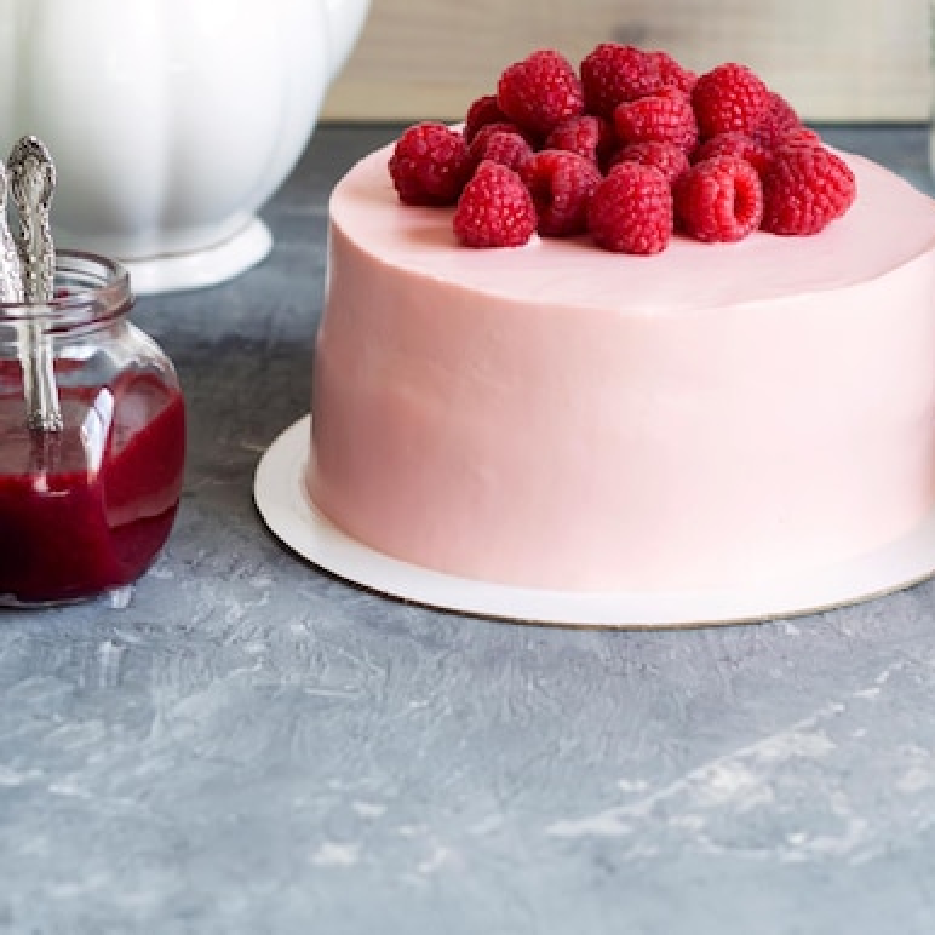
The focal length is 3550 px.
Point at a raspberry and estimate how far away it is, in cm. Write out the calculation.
Position in the image: (633, 209)
Endpoints: (633, 161), (633, 255)
Span in pixels = 255 − 161 = 94 px
Actual span ≈ 2.4 cm
Depth = focal length × actual span ÷ span in pixels = 3550 × 2.4 ÷ 94 = 90.6 cm
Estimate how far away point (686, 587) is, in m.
0.884
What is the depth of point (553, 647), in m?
0.861
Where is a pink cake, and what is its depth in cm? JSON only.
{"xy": [631, 393], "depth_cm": 87.2}
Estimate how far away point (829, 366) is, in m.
0.888
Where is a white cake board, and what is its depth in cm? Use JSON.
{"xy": [638, 611], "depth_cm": 87.4}
